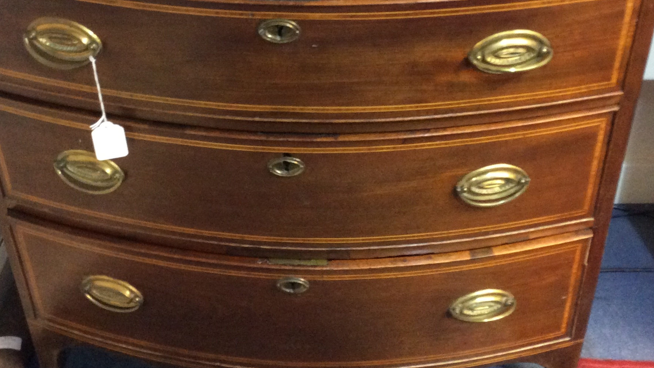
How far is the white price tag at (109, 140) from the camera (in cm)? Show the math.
Edge pixels: (105, 120), (105, 159)
True size ~ 4.7 cm
Apparent size = 159 - 120 = 39 px
Focal length ~ 760 px
Depth = focal length * true size / apparent size = 760 * 4.7 / 39 = 91.6 cm
